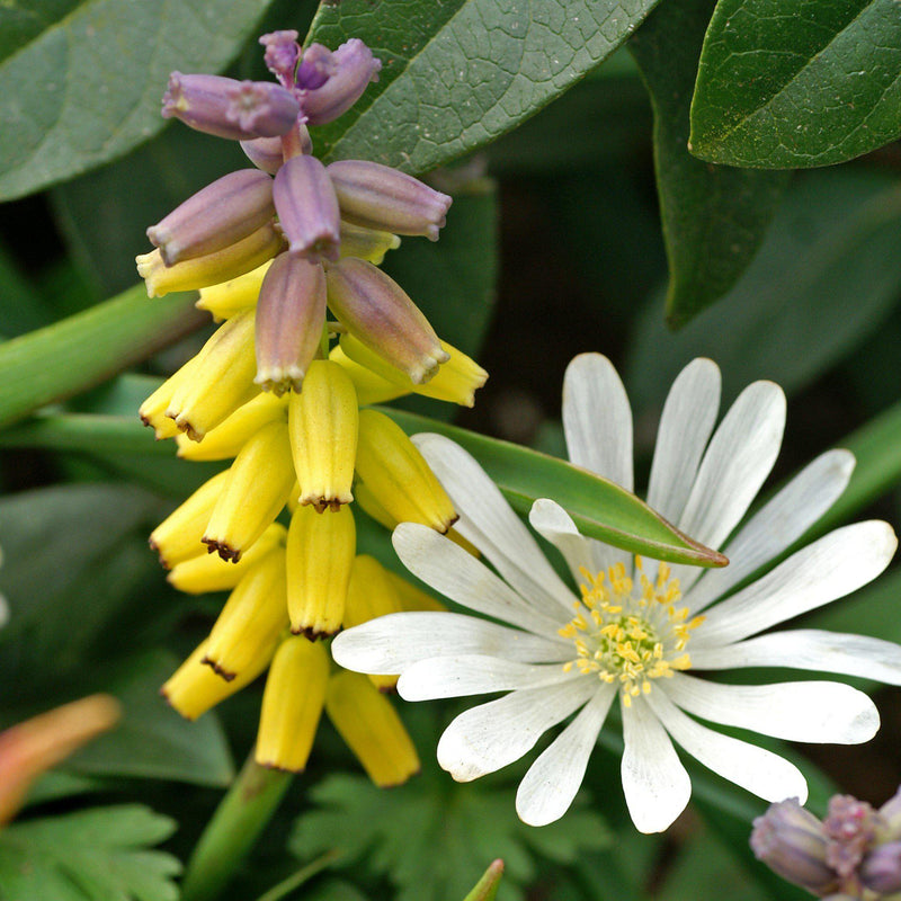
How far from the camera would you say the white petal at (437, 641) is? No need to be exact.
Around 4 inches
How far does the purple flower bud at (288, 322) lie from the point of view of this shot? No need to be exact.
Around 4 inches
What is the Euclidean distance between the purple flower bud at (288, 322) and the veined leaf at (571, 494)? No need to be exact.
Around 1 inch
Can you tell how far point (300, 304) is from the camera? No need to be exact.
Around 4 inches
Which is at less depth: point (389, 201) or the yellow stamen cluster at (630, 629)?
Point (389, 201)
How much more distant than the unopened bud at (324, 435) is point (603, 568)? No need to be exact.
Around 1 inch
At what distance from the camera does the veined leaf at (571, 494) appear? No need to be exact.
Around 4 inches
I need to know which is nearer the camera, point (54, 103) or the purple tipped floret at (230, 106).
The purple tipped floret at (230, 106)
